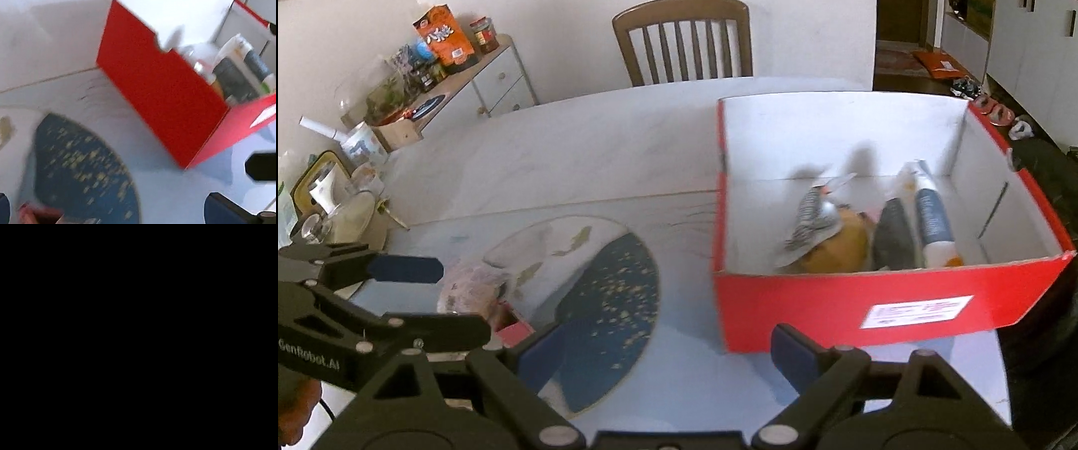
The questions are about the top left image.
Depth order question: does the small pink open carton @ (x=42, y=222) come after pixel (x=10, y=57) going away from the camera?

no

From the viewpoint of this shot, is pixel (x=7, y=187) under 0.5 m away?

yes

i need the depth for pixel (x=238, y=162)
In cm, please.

38.7 cm

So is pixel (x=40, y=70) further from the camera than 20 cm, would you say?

yes

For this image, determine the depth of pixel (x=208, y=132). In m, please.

0.303 m

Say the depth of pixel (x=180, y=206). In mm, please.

316 mm

